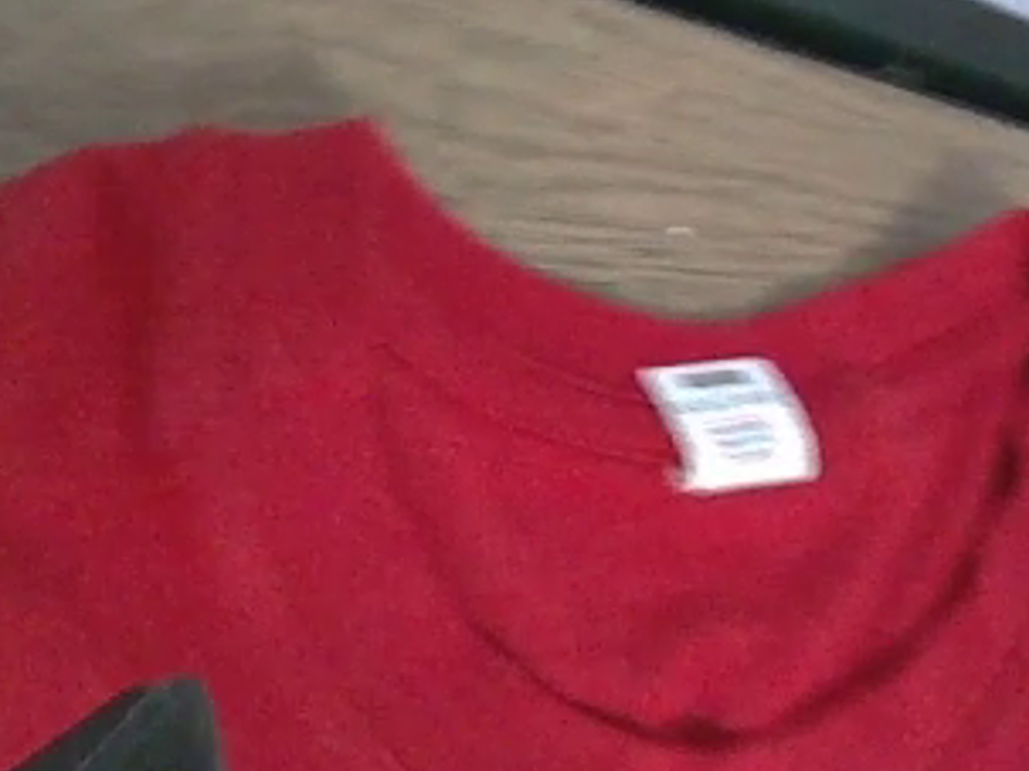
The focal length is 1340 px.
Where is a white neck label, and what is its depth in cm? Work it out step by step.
Position in the image: (738, 426)
Edge pixels: (722, 360), (736, 488)
Size in the image = √((736 - 722)² + (488 - 360)²) = 129 px
True size ≈ 2.1 cm
Depth = focal length · true size / size in the image = 1340 · 2.1 / 129 = 21.8 cm
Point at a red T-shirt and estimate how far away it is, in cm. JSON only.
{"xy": [626, 769], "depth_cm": 18.5}
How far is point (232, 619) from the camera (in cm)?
15.6
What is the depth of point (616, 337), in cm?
20.3
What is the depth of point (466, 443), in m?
0.182
